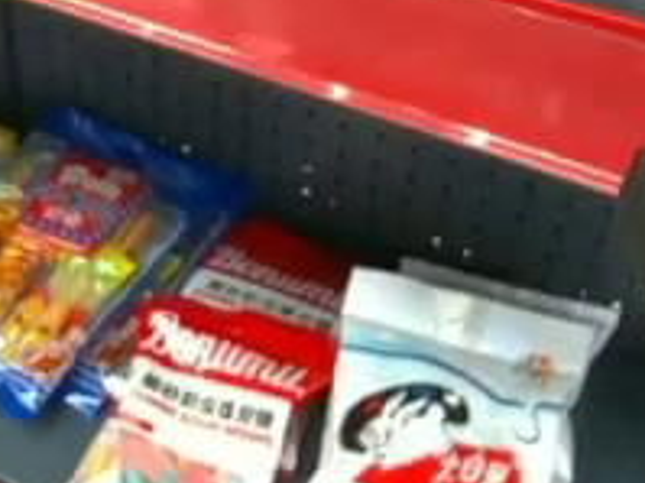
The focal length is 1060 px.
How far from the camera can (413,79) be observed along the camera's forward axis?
11.04 inches

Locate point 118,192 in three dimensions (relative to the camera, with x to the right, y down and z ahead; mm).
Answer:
(-147, -34, 758)

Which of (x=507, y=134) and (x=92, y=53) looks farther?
(x=92, y=53)

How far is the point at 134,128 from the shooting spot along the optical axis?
2.663 feet

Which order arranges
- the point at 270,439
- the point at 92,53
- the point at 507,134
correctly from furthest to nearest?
the point at 92,53, the point at 270,439, the point at 507,134

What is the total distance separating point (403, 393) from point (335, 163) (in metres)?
0.189

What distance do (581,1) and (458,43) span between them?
0.096 ft

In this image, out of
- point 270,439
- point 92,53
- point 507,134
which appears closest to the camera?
point 507,134

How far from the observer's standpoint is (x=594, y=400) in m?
0.730

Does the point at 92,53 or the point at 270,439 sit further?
the point at 92,53

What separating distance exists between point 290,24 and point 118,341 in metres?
0.441

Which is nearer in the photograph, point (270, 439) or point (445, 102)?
point (445, 102)

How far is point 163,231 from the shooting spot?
2.442ft

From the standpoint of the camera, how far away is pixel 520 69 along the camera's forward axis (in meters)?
0.271

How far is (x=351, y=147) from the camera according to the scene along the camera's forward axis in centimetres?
74.3

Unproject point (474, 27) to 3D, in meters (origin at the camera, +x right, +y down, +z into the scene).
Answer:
(0.036, -0.052, 0.271)

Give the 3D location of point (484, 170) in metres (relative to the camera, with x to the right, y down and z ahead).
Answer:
(0.100, -0.045, 0.714)

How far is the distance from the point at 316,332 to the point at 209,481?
12.1 cm

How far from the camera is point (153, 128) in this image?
0.804 m

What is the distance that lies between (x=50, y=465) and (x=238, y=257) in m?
0.204

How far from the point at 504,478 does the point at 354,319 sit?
12.8cm

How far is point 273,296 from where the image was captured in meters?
0.732

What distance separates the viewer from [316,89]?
0.291 metres
